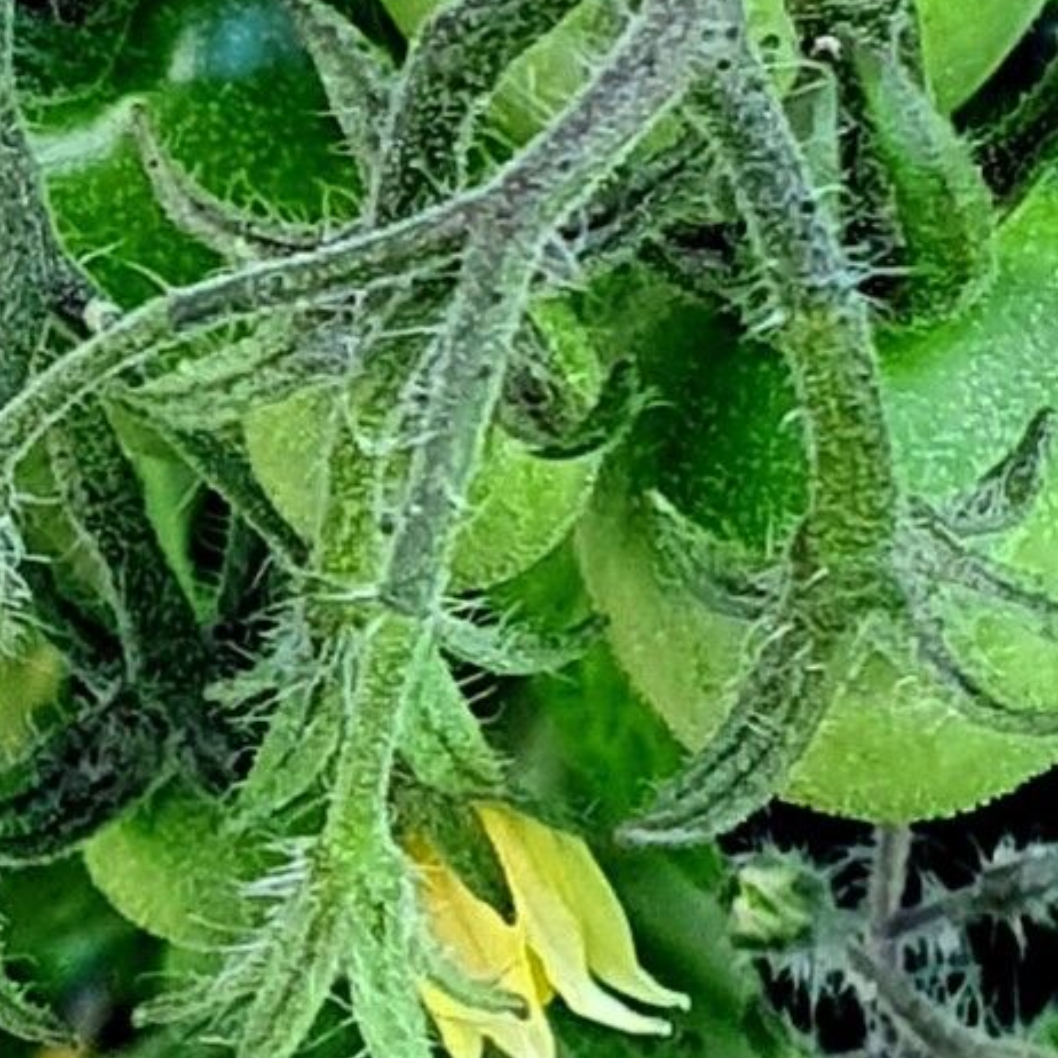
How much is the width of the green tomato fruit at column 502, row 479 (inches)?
0.7in

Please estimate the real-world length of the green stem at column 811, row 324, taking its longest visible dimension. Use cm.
2.5cm

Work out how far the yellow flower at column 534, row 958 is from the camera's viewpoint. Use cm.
28.1cm

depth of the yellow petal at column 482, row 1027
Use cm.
27.3cm

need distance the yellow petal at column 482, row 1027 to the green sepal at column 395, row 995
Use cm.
2.1cm

